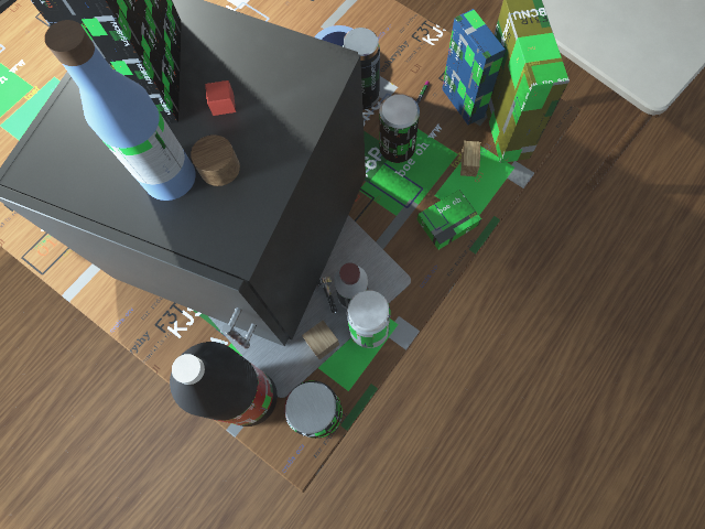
<question>How far into the scene is the block @ (220,97), counting from the camera?</question>
<answer>667 mm</answer>
<question>How much distance lies between the point at (434,100) and the can @ (398,128), point to point?</question>
<answer>195 mm</answer>
<question>Is the point at (434,100) nearer the camera than the bottle @ (349,282), or is it the reverse?</question>
<answer>the bottle @ (349,282)</answer>
<question>the depth at the cube @ (321,339)?</question>
<answer>885 mm</answer>
<question>Which of these two is further from the camera: the point at (681,107), the point at (434,240)?</question>
<answer>the point at (681,107)</answer>
<question>Distance, the cube @ (321,339) to the block @ (220,97)?</question>
<answer>395 mm</answer>
<question>How far is the point at (434,240) to the bottle @ (349,282)?</question>
<answer>208 mm</answer>
<question>Give the 3D distance separating the point at (681,107) and the point at (367,69).</question>
<answer>1462 mm</answer>
